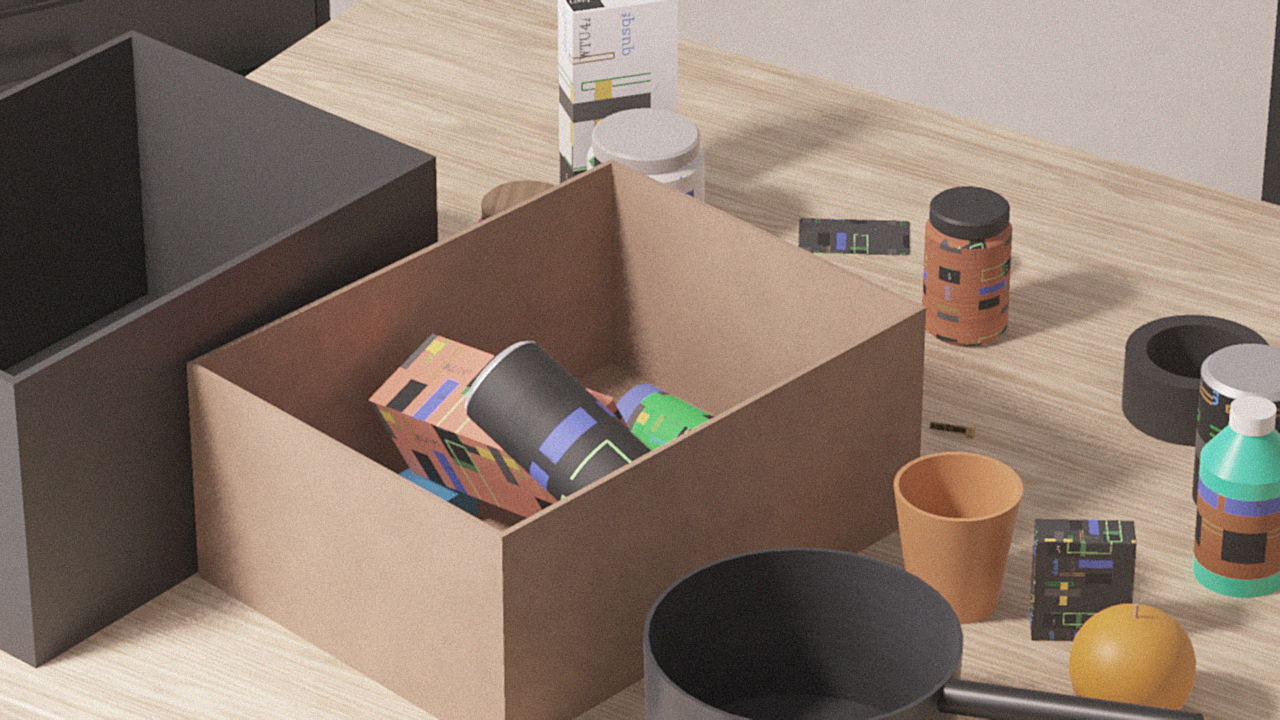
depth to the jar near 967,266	3.3 meters
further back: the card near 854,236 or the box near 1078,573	The card
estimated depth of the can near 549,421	2.9 meters
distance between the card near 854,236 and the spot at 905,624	0.6 meters
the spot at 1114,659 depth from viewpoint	2.9 meters
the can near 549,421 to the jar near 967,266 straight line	0.5 meters
